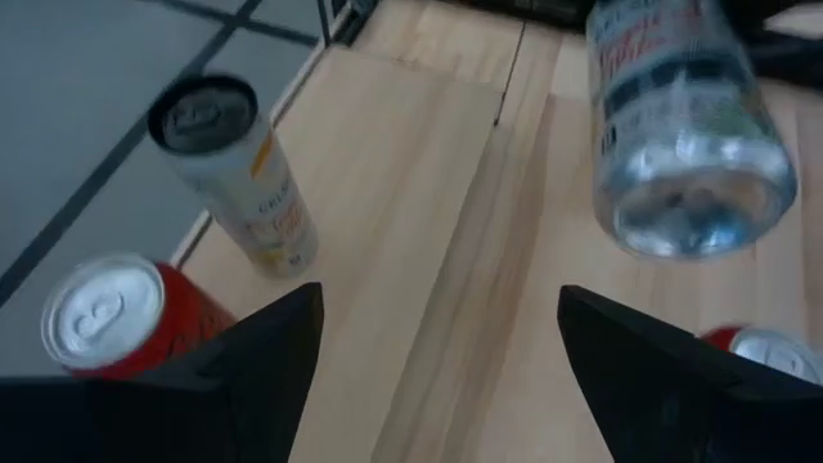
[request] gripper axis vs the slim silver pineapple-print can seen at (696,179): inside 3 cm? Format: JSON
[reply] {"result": false}
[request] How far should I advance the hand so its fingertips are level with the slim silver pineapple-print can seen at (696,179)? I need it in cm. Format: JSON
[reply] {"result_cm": 2.5}
